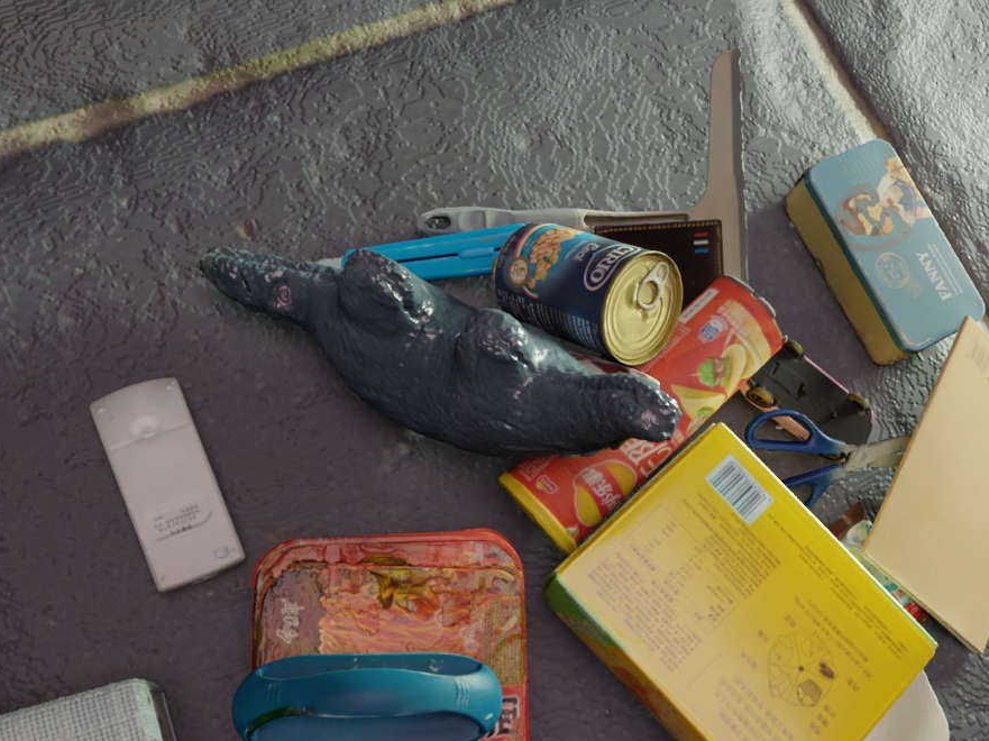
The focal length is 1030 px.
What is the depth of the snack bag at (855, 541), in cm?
76.5
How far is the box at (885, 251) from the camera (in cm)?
82.1
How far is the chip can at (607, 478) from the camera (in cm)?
71.1
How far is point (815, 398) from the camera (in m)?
0.765
